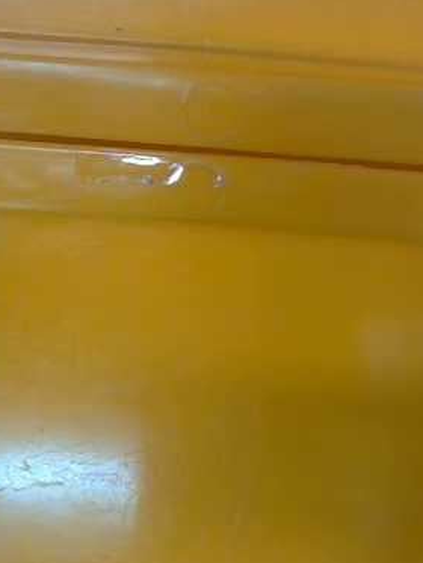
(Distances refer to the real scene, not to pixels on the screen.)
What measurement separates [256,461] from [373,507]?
0.053m

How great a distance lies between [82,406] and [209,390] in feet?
0.158

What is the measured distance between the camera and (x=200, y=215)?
0.132m

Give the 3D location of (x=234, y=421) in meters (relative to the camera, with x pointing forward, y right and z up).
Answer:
(0.222, 0.009, -0.053)

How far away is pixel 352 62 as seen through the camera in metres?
0.183

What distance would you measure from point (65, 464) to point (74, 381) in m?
0.038

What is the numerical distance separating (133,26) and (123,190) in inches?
2.84

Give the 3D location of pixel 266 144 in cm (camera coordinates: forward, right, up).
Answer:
(12.7, 1.1, 2.8)

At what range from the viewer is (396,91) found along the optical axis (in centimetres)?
12.4

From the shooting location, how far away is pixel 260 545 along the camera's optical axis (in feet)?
0.793

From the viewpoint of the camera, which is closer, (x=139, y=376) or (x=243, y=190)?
(x=243, y=190)

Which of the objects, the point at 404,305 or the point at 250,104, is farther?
the point at 404,305

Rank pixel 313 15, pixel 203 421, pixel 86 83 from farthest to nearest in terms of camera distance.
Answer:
1. pixel 203 421
2. pixel 313 15
3. pixel 86 83

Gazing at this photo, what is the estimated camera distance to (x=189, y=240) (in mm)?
199

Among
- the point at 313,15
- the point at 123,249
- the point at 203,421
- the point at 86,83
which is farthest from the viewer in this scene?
the point at 203,421

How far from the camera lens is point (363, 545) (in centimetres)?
24.3

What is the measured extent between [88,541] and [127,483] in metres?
0.036

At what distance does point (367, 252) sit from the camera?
0.665ft

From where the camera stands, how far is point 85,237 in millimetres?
197

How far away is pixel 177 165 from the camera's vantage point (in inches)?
5.03

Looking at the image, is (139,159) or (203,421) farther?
(203,421)

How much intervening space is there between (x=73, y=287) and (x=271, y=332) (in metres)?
0.071

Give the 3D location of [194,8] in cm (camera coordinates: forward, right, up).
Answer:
(17.6, -0.5, 7.7)
